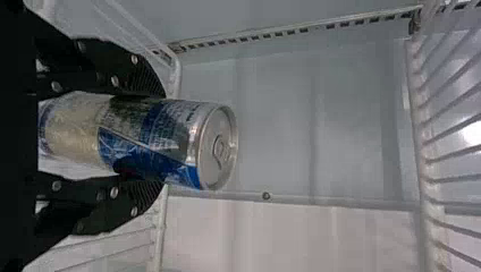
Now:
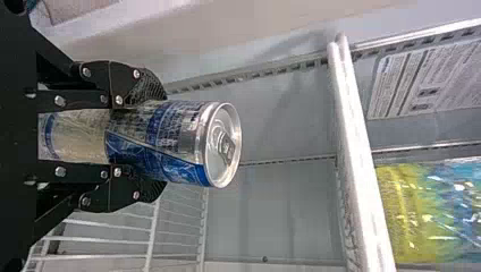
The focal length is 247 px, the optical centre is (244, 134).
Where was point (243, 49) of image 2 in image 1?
out of view
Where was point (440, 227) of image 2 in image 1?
out of view
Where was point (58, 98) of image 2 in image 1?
on the gripper
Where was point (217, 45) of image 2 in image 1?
out of view
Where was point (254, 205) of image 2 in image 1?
[252, 112]
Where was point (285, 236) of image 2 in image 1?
[302, 160]
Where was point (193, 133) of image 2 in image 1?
moved
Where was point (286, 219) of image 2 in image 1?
[305, 133]
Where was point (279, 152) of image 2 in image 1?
[305, 0]
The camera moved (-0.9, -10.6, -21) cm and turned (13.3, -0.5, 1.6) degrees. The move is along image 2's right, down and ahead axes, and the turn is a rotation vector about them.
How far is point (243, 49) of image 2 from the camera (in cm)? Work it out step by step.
In image 1: out of view, so can't triangulate
Depth by eye ≈ 23.0 cm
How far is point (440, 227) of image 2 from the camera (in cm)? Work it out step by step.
In image 1: out of view, so can't triangulate
Depth by eye ≈ 13.9 cm
